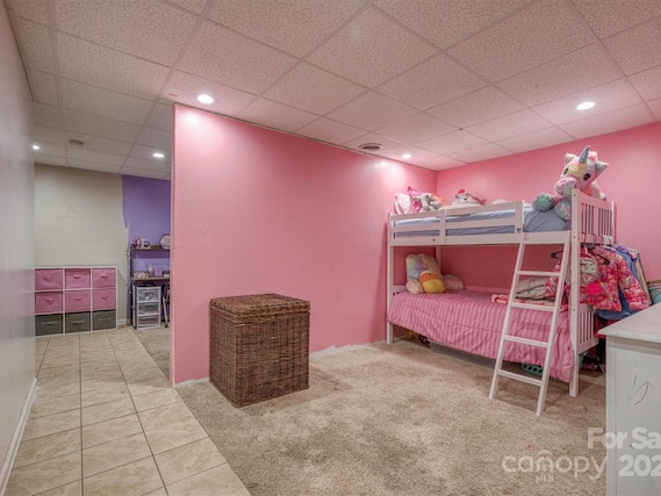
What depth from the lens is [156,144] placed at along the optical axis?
3727mm

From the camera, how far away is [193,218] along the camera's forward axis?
2820 mm

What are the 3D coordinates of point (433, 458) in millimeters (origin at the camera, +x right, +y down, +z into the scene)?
(551, 1119, 1780)

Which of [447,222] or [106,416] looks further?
[447,222]

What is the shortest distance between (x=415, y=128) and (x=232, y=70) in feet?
5.71

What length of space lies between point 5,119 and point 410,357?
356 cm

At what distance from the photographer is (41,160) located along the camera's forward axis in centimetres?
447

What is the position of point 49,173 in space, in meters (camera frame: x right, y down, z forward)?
(-3.86, -1.02, 4.68)

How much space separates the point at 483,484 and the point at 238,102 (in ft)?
9.65

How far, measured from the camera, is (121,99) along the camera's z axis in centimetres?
265

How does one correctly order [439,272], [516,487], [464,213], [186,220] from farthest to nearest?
[439,272]
[464,213]
[186,220]
[516,487]

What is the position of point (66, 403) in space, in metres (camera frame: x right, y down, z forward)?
(-1.89, 1.12, 2.44)

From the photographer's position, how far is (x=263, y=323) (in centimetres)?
250

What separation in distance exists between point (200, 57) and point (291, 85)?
2.03ft

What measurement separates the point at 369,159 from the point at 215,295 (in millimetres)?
2357

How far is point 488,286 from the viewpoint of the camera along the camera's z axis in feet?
13.5

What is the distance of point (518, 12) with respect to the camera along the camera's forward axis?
1.65 metres

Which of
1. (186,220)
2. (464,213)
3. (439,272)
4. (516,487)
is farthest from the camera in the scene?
(439,272)

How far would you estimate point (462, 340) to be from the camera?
322cm

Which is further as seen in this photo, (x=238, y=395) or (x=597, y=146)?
(x=597, y=146)

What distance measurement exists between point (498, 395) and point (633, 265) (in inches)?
65.3

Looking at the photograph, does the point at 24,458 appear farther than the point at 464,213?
No

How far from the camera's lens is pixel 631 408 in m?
1.14
